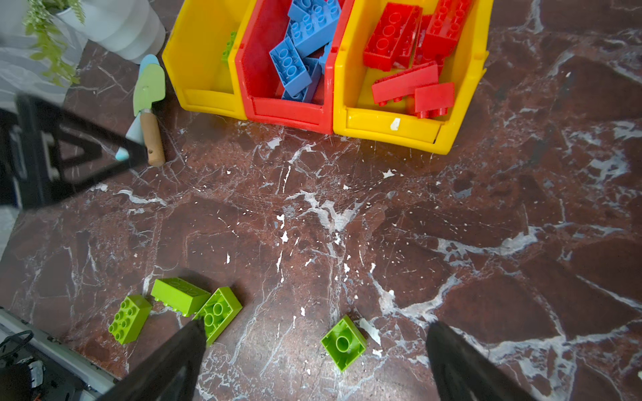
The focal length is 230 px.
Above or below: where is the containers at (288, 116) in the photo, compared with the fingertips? above
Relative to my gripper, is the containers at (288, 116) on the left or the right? left
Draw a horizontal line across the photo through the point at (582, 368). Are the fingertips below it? no
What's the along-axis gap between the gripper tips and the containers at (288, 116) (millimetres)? 225 mm
